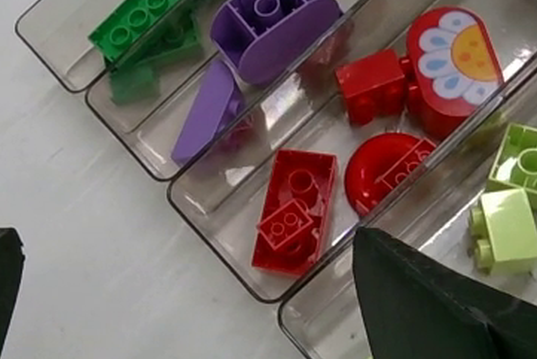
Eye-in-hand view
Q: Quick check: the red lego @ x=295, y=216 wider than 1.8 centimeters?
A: Yep.
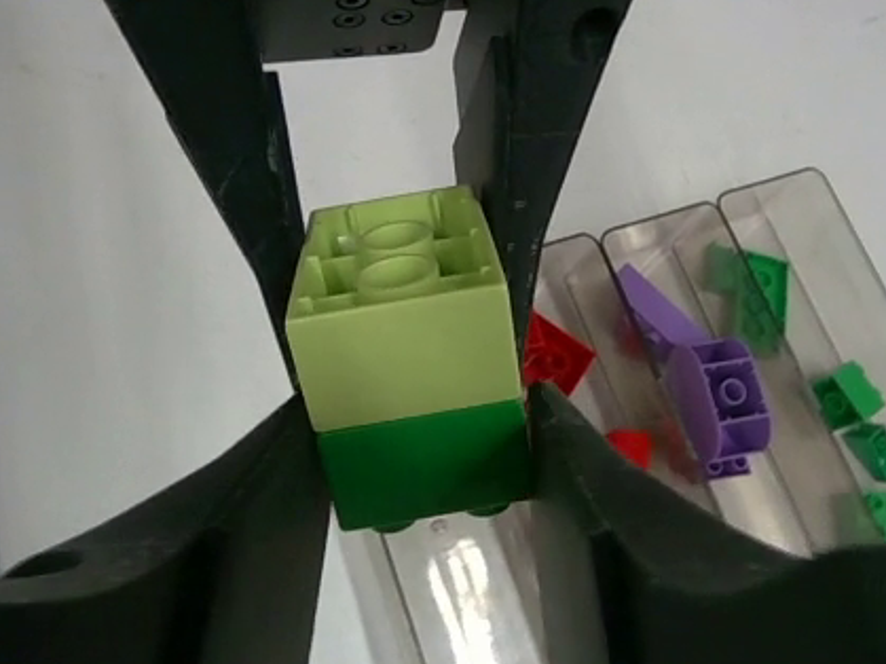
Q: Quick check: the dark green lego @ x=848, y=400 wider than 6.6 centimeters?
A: Nope.
